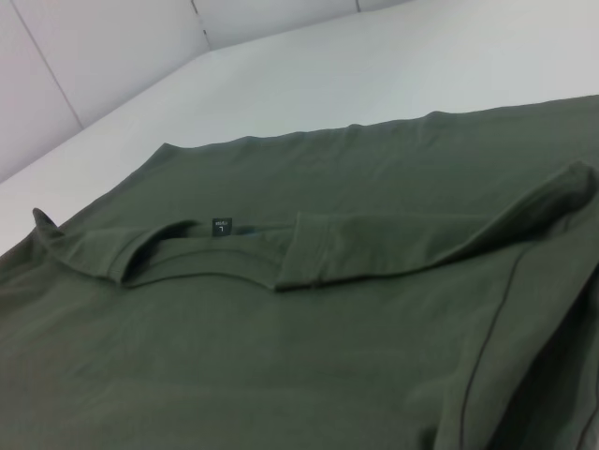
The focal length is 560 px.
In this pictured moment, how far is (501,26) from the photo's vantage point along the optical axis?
69.3cm

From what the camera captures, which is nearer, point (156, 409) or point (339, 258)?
point (156, 409)

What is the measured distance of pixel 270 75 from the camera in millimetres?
896

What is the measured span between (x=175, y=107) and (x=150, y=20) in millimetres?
338

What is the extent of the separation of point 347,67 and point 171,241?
0.42 metres

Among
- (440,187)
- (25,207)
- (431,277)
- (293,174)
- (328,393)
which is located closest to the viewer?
(328,393)

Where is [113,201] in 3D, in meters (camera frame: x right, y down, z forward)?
(-0.211, -0.029, 0.629)

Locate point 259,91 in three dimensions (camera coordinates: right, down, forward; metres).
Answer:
(-0.066, -0.199, 0.833)

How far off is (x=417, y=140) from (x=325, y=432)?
11.99 inches

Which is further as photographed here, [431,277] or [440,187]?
[440,187]

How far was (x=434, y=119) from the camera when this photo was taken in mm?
522

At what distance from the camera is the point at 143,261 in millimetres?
464

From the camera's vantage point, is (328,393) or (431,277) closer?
(328,393)

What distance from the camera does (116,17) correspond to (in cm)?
109.7

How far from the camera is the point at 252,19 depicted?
1181 mm

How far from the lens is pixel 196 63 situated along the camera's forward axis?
47.62 inches

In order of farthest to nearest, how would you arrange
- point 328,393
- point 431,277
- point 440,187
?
point 440,187, point 431,277, point 328,393

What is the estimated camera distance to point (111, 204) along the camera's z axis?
61.8cm

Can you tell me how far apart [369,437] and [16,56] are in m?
0.93

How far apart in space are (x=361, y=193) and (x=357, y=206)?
0.071 feet

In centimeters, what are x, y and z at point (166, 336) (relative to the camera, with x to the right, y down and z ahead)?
(-8.9, 6.9, 36.5)

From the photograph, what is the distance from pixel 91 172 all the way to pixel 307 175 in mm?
389

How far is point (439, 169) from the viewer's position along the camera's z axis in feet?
1.44
